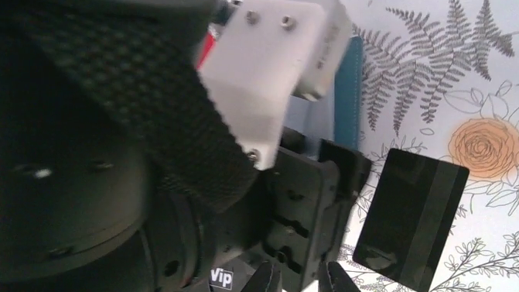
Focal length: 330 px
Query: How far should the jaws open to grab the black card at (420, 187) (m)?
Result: 0.052 meters
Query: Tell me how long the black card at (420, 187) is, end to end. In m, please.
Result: That's around 0.085 meters.
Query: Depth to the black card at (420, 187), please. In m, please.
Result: About 0.222 meters.
